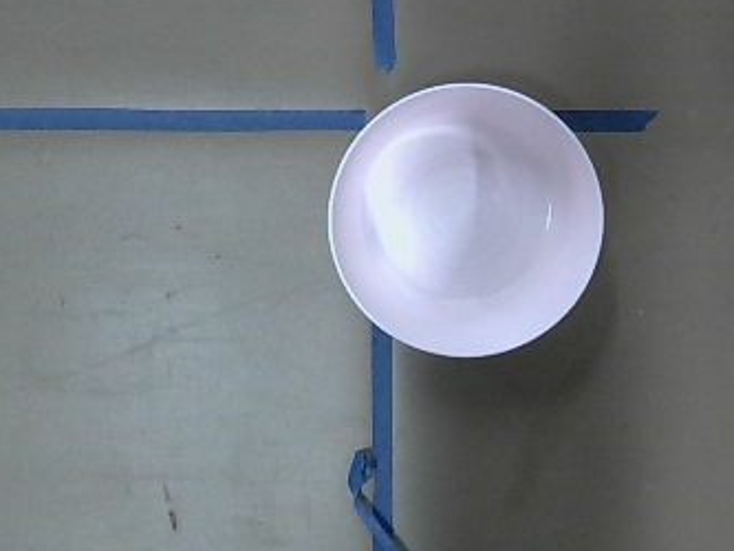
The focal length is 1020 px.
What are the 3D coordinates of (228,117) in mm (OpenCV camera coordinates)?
(-64, -73, 477)

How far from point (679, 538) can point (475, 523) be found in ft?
0.337

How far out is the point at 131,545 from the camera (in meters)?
0.519

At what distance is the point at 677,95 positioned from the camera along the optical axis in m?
0.466

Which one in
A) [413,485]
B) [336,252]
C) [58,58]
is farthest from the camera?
[413,485]

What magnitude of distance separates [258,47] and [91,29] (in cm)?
7.6

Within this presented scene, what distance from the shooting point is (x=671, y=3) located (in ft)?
1.504

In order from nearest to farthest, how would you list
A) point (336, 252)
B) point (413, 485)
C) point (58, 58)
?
point (336, 252)
point (58, 58)
point (413, 485)

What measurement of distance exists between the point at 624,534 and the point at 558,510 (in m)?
0.036

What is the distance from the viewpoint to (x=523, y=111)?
1.425 ft

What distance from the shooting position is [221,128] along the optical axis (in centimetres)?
47.8

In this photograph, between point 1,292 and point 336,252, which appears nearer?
point 336,252

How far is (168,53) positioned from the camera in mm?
474

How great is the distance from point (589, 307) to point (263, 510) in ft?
0.612

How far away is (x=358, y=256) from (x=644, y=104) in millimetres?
152

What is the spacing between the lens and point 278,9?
0.467m

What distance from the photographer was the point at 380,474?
50.7 cm

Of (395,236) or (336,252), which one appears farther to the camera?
(395,236)

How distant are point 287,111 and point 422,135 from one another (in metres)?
0.064

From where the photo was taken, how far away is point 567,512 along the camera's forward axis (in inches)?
19.94

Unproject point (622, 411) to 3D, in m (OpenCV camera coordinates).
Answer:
(0.125, 0.066, 0.496)

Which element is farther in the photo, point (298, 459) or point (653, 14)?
point (298, 459)

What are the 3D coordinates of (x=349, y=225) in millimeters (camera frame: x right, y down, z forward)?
(-8, -23, 465)
